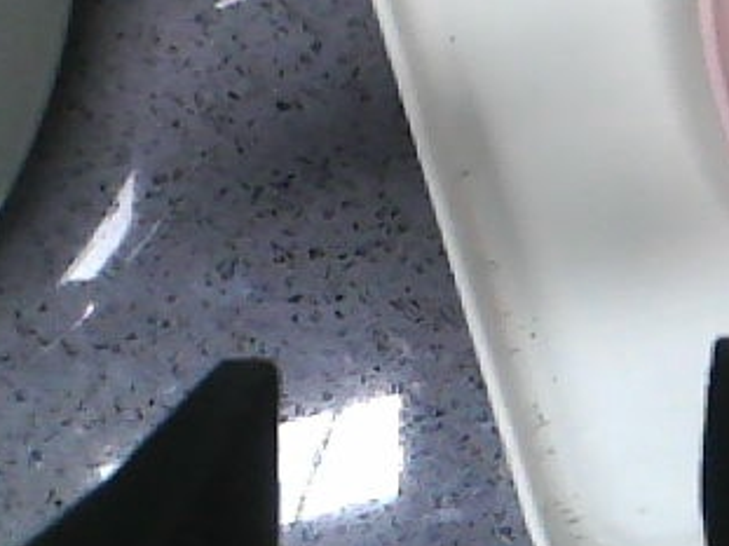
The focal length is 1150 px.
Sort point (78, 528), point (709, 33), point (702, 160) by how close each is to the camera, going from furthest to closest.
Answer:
point (702, 160) → point (709, 33) → point (78, 528)

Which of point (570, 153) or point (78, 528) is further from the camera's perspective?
point (570, 153)

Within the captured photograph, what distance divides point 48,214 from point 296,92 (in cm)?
6.1

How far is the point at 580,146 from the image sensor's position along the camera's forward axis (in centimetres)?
25.0

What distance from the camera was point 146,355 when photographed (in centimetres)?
26.4

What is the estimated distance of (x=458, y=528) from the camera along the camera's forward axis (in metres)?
0.258

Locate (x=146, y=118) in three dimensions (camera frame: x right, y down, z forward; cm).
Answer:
(-4.8, -3.5, 26.1)

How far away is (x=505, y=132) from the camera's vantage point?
0.251 meters

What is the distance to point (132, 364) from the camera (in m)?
0.265

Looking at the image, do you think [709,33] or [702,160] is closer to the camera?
[709,33]

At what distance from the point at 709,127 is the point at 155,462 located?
0.181 metres

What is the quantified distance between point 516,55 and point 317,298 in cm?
7.0

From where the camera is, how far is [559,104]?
9.84 inches

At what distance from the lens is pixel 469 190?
25.2 centimetres

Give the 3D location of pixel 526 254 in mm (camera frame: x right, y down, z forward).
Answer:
(35, -4, 252)

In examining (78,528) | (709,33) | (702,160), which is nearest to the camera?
(78,528)

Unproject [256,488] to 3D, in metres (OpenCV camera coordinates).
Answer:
(-0.010, 0.020, 0.112)

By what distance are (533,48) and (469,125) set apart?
2.2 cm

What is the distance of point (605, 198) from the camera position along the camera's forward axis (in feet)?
0.820

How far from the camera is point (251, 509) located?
0.364ft

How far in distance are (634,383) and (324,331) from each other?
0.069 m

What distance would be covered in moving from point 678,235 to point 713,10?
5.2 cm
